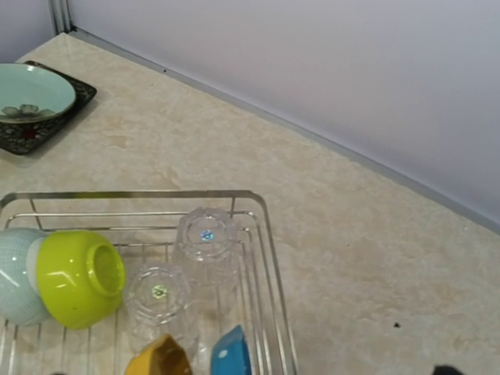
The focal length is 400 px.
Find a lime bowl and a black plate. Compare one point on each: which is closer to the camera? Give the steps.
Lime bowl: pixel (80, 269), depth ~ 37.4 cm
Black plate: pixel (19, 140), depth ~ 56.7 cm
Comparison: 37.4 < 56.7
Answer: lime bowl
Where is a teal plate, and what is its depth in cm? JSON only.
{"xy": [35, 95], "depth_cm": 64.0}
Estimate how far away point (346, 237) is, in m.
0.576
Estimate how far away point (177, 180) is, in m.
0.597
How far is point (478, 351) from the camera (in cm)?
48.5
